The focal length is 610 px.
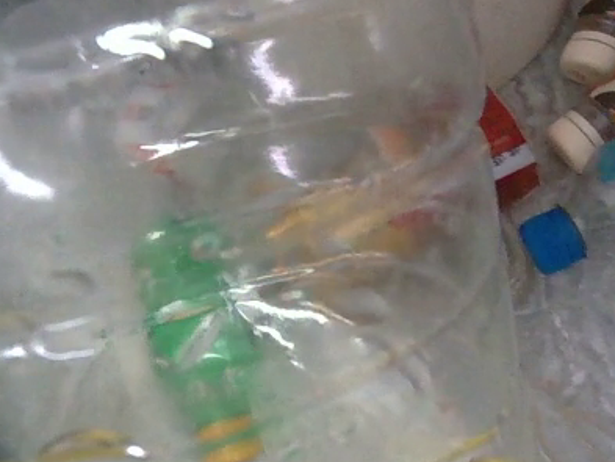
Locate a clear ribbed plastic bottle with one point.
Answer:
(224,201)

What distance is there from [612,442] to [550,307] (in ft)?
0.24

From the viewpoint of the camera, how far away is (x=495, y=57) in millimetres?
353

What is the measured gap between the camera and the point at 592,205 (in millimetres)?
339

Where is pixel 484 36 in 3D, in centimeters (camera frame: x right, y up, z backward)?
(9.4, 10.3, -33.0)

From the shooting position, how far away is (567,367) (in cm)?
31.4

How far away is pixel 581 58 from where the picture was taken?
34.4cm

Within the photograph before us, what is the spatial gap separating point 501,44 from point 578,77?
48 millimetres

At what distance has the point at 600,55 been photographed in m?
0.34

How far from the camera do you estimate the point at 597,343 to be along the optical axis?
31.2 centimetres

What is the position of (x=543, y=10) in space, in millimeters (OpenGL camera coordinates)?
(135, 125, -354)

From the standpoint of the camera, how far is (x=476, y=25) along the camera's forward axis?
317 millimetres

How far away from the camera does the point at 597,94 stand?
32.4 centimetres
